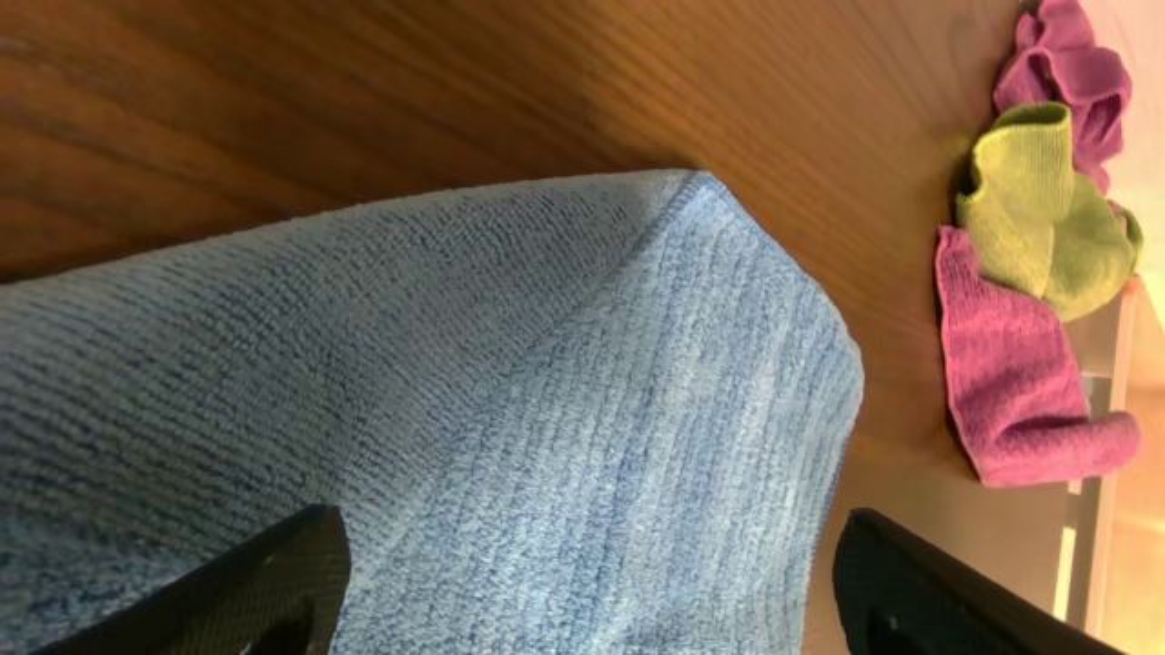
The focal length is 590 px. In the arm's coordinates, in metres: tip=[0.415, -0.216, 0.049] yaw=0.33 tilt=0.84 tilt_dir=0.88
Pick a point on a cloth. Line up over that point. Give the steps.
Cloth: at (1033, 443)
Where the gripper would land: (423, 467)
Offset right in the picture ≈ 0.396 m
Offset up in the picture ≈ -0.051 m (as if seen from straight overhead; perspective puts the point's pixel above the landing spot)
Picture right, in the arm's axes = (cos(yaw), sin(yaw)) = (cos(0.33), sin(0.33)) = (0.946, 0.324)
Picture up, in the arm's axes = (-sin(yaw), cos(yaw)) = (-0.324, 0.946)
Move = offset right × picture right + offset up × picture up = 0.396 × (0.946, 0.324) + (-0.051) × (-0.324, 0.946) = (0.391, 0.080) m
Target = tip + move = (0.415, -0.216) + (0.391, 0.080) = (0.806, -0.136) m
Distance to move = √(0.391² + 0.080²) = 0.399 m
Lined up before the move (within 0.02 m)? 0.399 ≥ 0.02, so no
